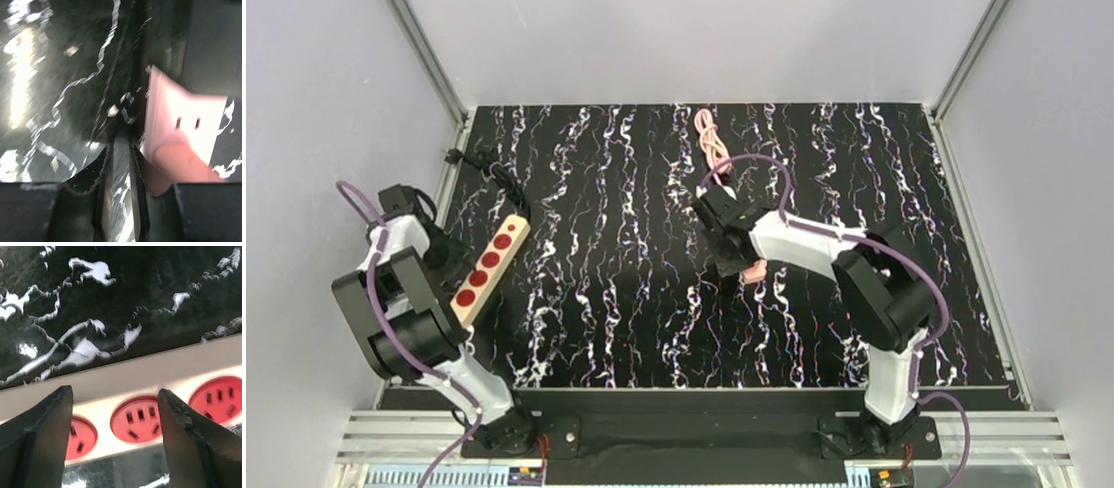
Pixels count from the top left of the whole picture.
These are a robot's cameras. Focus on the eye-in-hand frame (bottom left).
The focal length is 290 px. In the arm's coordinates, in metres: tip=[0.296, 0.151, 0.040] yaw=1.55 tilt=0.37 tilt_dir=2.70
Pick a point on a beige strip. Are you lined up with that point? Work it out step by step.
Beige strip: pixel (199, 365)
Where the gripper would land: (115, 394)
Gap right in the picture ≈ 0.047 m
Gap up in the picture ≈ 0.011 m
Picture right, in the arm's axes = (cos(yaw), sin(yaw)) = (cos(1.55), sin(1.55)) = (0.021, 1.000)
Picture up, in the arm's axes = (-sin(yaw), cos(yaw)) = (-1.000, 0.021)
Move = gap right × picture right + gap up × picture up = 0.047 × (0.021, 1.000) + 0.011 × (-1.000, 0.021) = (-0.010, 0.047) m
New position = tip + move = (0.296, 0.151) + (-0.010, 0.047) = (0.286, 0.198) m
Distance to move = √((-0.010)² + 0.047²) = 0.048 m
Lined up (within 0.02 m)? 0.048 ≥ 0.02, so no
